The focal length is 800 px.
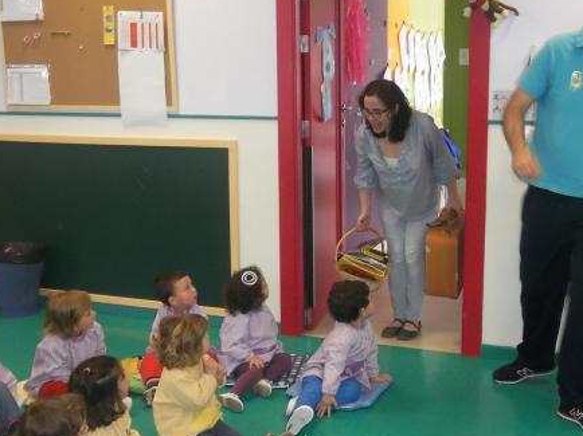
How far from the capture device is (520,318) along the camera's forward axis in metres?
3.76

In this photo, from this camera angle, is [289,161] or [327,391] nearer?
[327,391]

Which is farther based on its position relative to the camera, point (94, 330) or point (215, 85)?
point (215, 85)

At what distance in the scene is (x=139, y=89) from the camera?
14.1ft

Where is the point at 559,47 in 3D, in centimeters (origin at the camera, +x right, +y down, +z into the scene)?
(97, -62, 283)

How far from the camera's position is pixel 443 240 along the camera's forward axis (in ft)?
15.9

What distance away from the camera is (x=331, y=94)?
4.54 meters

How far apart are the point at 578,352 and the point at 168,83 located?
97.8 inches

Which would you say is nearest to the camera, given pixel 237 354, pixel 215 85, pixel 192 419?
pixel 192 419

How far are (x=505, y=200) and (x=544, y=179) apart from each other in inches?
28.0

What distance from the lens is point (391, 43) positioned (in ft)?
20.9

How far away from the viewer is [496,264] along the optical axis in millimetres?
3753

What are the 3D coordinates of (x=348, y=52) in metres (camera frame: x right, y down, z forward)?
(0.36, -1.03, 4.95)

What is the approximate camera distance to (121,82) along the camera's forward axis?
14.2 feet

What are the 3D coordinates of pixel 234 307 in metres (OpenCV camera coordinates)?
(-0.25, 0.40, 3.52)

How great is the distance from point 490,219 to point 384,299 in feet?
4.44

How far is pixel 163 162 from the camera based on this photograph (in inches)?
171

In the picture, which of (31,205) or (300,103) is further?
(31,205)

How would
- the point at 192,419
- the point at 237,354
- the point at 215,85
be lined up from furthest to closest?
the point at 215,85
the point at 237,354
the point at 192,419

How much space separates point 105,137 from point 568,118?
2.59 m

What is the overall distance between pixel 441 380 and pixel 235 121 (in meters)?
1.68

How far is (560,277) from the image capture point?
10.4 feet

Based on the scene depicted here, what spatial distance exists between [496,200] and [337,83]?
144 cm
